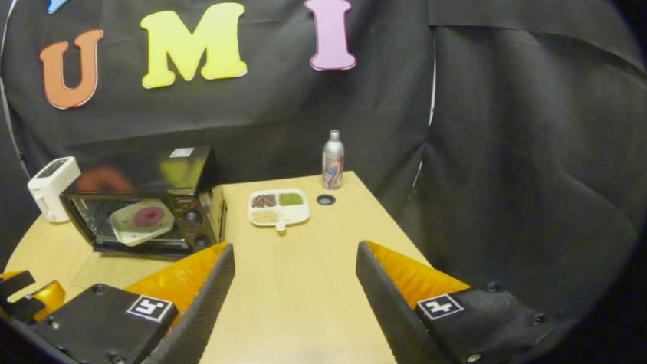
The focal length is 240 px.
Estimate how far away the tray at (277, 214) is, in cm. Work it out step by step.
Physical span ≈ 16.0 cm
Edge pixels: (247, 210), (309, 210)
Span in the image = 309 - 247 = 62 px
Depth = focal length * physical span / span in the image = 240 * 16.0 / 62 = 61.9 cm
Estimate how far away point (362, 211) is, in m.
0.609
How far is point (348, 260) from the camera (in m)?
0.447
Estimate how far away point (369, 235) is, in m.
0.514
